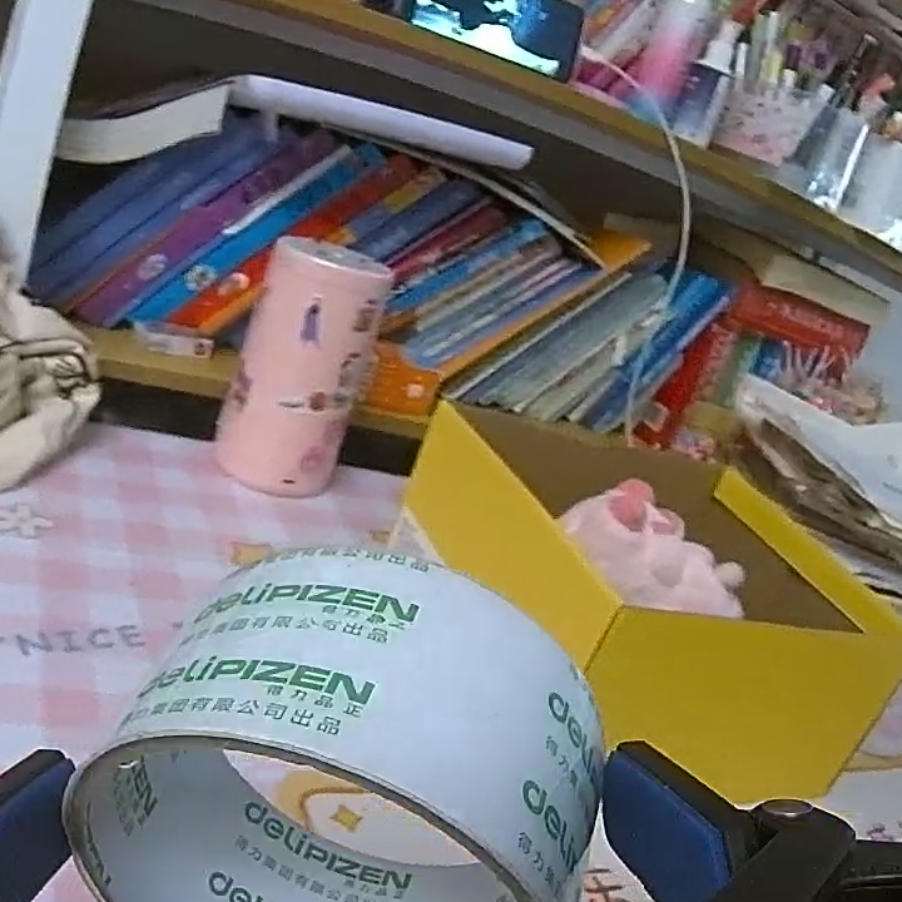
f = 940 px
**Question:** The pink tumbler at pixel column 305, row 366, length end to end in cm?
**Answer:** 17.0 centimeters

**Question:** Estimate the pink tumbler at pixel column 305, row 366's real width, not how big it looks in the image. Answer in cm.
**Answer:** 8.4 centimeters

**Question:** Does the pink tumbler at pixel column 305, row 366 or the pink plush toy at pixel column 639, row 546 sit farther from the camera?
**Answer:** The pink tumbler

